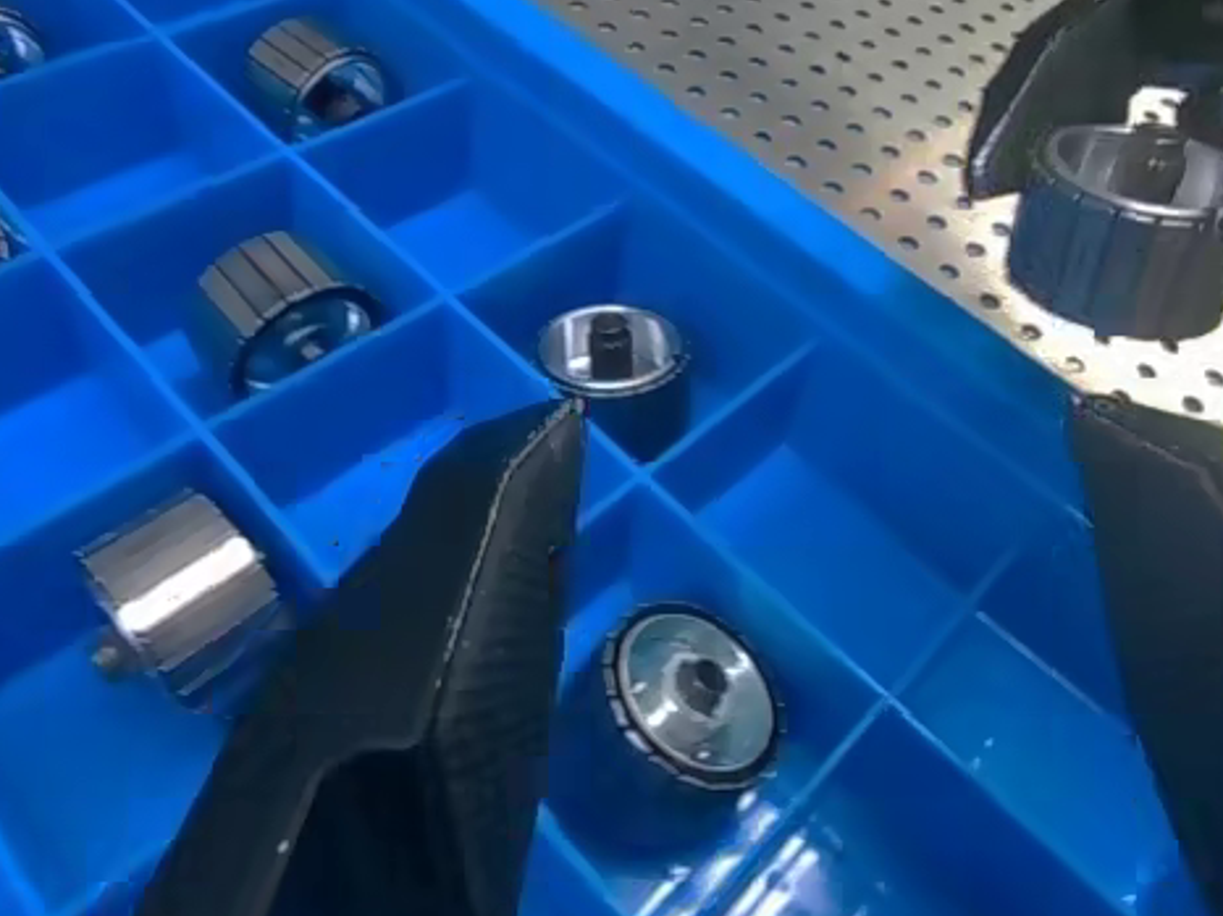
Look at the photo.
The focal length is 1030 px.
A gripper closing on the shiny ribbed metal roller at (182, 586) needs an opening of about 1.2 in.
